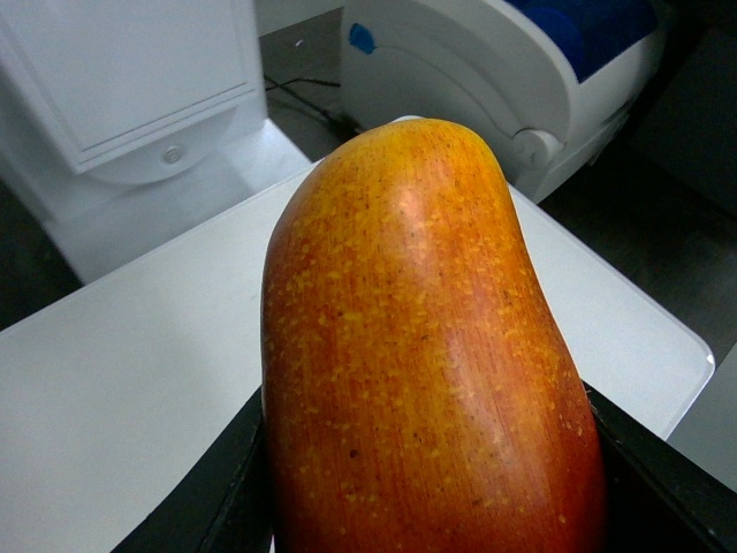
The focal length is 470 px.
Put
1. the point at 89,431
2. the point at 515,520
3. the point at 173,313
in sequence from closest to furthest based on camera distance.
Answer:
the point at 515,520
the point at 89,431
the point at 173,313

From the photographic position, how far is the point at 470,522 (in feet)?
0.198

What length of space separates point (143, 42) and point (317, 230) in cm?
22.1

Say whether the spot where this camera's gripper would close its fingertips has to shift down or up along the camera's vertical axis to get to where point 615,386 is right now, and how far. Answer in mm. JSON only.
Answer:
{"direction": "down", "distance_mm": 36}

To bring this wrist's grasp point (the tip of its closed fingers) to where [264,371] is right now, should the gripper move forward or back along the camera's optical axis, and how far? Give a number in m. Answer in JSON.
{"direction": "back", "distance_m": 0.023}

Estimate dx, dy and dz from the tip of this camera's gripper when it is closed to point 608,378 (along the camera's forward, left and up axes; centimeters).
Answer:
(17.1, -12.5, -3.1)

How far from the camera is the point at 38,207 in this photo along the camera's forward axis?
0.296m

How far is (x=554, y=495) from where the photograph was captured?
6.4 cm

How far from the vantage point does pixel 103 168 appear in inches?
11.33

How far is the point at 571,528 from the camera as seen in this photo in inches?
2.54

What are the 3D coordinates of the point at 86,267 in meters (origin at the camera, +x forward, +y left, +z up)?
(0.335, 0.214, 0.014)

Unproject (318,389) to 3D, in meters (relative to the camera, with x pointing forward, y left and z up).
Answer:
(0.068, 0.009, -0.015)

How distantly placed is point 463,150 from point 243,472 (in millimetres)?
65

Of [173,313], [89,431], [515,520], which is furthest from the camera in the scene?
[173,313]

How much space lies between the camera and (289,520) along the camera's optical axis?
6.8 cm

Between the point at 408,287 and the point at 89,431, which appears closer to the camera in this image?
the point at 408,287

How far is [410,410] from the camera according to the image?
0.208 ft

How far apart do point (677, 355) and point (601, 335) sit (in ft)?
0.163

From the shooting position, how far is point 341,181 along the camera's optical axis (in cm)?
7.8

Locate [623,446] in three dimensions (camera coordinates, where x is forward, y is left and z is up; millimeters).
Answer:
(76, -40, -26)

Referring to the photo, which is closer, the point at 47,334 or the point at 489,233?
the point at 489,233

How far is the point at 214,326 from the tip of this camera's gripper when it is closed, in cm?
18.9

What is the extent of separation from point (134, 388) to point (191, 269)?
0.076 meters

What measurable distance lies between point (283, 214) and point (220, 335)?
0.619 feet

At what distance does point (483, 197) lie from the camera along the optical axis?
0.261ft

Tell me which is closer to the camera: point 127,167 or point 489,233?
point 489,233
